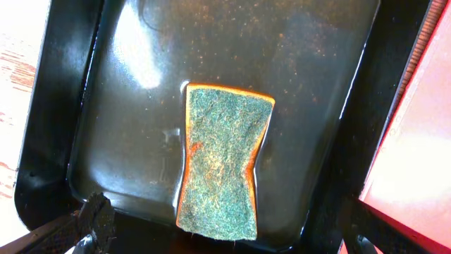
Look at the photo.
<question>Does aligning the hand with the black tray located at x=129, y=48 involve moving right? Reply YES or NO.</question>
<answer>NO.</answer>
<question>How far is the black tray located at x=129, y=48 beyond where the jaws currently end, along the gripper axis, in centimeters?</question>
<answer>9.7</answer>
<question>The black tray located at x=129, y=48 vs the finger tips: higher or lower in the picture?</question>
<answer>Higher.</answer>
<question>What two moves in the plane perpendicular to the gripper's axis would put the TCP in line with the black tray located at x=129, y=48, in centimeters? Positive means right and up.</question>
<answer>-6.7, 5.2</answer>
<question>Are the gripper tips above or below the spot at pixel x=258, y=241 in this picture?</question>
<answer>Above.</answer>
